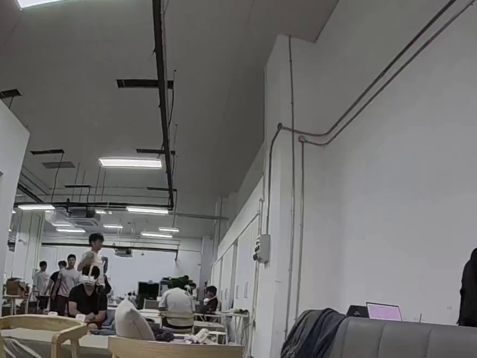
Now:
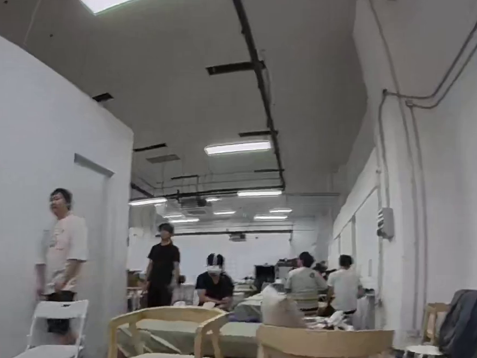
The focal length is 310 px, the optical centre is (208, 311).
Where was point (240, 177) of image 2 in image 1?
[131, 192]
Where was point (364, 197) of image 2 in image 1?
[247, 223]
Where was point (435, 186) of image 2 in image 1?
[314, 217]
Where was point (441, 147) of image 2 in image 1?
[326, 181]
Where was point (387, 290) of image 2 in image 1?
[259, 311]
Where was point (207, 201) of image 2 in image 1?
[96, 213]
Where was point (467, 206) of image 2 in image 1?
[343, 237]
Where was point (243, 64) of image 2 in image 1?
[151, 82]
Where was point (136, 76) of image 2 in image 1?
[47, 77]
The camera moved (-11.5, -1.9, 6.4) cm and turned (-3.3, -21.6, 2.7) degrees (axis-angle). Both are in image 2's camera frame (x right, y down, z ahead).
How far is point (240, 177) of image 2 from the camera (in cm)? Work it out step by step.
In image 1: (131, 192)
Lens distortion: too large to triangulate
Depth ≈ 769.6 cm
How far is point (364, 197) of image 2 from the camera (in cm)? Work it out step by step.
In image 1: (247, 223)
Lens distortion: too large to triangulate
Depth ≈ 487.0 cm
